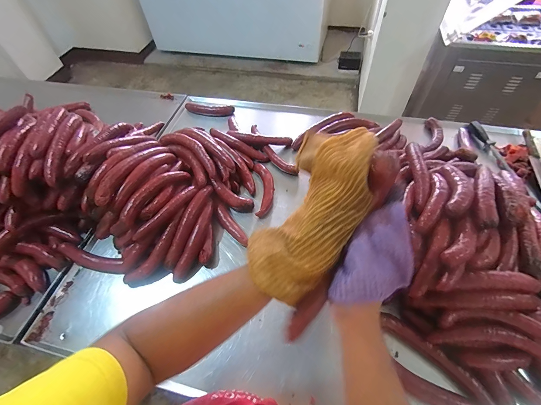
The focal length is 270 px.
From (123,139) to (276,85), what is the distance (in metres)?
2.04

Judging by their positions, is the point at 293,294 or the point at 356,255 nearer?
the point at 356,255

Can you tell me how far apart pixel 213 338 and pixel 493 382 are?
2.003ft

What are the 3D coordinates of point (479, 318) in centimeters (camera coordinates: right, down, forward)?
(44.3, 24.7, 56.6)

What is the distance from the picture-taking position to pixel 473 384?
0.57m

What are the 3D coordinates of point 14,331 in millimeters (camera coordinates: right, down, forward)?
(-665, 335, 692)

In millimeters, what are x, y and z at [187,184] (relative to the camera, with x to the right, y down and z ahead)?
(-261, -57, 835)

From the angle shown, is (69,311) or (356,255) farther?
(69,311)

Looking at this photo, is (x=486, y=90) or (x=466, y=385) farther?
(x=486, y=90)

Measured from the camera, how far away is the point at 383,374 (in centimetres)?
30.3

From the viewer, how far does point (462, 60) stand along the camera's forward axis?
146.8cm

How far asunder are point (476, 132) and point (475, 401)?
88.6 centimetres

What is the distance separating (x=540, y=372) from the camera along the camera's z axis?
567 mm

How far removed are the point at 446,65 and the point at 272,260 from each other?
175.9 cm

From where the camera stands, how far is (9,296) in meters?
0.72

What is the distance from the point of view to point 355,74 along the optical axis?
2500 mm

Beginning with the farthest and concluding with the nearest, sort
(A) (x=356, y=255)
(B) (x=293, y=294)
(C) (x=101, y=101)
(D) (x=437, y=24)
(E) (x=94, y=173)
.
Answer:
(D) (x=437, y=24)
(C) (x=101, y=101)
(E) (x=94, y=173)
(B) (x=293, y=294)
(A) (x=356, y=255)

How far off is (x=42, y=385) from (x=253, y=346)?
0.47 m

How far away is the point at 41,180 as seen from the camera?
73.0 centimetres

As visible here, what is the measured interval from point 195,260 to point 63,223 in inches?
16.63

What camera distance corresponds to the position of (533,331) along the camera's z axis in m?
0.55

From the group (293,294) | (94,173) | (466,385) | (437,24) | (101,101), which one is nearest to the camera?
(293,294)

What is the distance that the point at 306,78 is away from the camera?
2.63 metres
